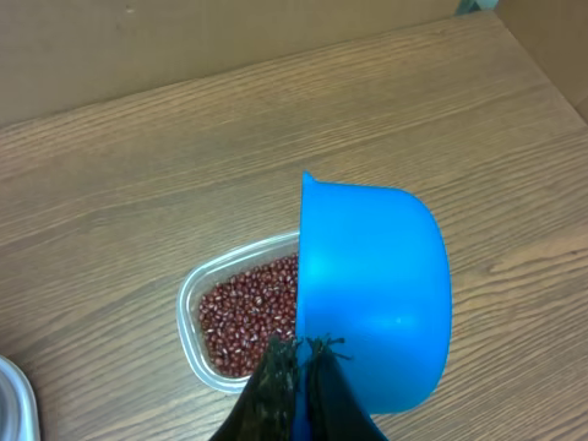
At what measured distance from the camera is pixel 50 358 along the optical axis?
38.9cm

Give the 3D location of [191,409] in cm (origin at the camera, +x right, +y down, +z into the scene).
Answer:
(-9.5, 17.7, 37.5)

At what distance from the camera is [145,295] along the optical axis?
1.368 ft

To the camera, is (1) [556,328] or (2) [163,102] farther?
(2) [163,102]

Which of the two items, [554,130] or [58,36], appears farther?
[554,130]

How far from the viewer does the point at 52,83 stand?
0.469 m

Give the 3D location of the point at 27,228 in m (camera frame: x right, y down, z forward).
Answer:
(-0.290, 0.009, 0.442)

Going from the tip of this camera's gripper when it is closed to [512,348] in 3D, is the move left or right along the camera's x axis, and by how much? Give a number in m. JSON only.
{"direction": "right", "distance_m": 0.226}

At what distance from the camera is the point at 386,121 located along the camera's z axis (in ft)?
1.705

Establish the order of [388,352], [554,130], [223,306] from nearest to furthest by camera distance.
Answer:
[388,352]
[223,306]
[554,130]

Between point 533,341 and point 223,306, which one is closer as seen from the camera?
point 223,306

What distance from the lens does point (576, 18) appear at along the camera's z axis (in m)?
0.503

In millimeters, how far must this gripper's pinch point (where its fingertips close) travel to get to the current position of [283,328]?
270

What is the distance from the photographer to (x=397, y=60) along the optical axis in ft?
1.857

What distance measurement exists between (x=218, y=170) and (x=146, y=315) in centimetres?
18.2

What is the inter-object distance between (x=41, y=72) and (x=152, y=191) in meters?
0.179

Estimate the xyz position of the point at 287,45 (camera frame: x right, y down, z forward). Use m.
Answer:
(-0.009, -0.241, 0.547)

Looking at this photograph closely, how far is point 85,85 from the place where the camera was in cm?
48.7

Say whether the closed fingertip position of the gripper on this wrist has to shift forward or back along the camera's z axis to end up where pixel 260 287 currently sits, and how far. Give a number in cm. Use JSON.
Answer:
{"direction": "forward", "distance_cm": 28.4}

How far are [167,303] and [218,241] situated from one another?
83 millimetres

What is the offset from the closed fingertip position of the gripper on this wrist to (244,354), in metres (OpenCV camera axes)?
(-0.046, 0.083, 0.254)

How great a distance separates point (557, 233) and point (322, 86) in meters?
0.350

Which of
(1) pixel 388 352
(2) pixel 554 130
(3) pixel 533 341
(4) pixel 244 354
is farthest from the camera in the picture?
(2) pixel 554 130

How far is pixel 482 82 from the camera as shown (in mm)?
556

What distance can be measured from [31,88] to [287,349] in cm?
51.6

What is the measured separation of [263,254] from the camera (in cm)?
37.9

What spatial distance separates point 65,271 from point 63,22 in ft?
0.842
